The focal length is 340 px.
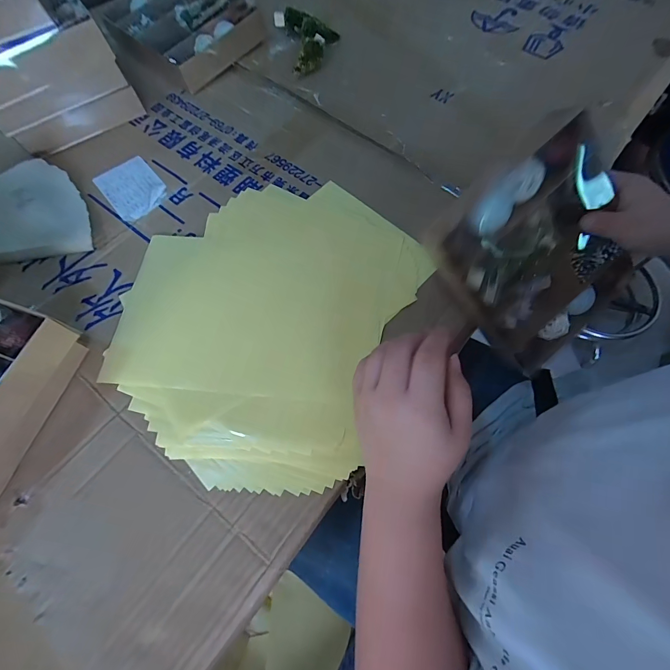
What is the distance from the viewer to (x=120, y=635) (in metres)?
0.267

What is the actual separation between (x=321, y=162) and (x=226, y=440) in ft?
1.282

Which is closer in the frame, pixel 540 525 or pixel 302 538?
pixel 540 525

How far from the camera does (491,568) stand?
218 millimetres

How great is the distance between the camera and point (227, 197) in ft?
1.479

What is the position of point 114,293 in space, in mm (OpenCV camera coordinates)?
(-250, -46, 395)

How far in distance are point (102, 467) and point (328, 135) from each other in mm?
480

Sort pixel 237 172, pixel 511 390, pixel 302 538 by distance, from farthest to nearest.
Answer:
pixel 237 172 → pixel 511 390 → pixel 302 538

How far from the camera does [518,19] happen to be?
576 mm

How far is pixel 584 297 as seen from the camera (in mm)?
359

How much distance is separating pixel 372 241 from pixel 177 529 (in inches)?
14.04

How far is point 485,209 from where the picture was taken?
0.295 meters

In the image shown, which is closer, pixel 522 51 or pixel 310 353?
pixel 310 353

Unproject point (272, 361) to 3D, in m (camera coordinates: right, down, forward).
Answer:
(-0.066, 0.028, 0.365)

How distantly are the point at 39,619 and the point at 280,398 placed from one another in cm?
25.3

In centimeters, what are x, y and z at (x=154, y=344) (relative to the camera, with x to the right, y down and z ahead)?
(-18.8, 1.0, 36.1)

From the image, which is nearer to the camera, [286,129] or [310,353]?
[310,353]

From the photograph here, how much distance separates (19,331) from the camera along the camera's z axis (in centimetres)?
29.1

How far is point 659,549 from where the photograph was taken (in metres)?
0.155

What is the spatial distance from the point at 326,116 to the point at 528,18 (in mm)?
413

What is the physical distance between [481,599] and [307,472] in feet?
0.524

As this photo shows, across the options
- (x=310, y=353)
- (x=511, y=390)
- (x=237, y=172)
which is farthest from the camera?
(x=237, y=172)

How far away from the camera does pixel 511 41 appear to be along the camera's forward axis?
0.551 metres
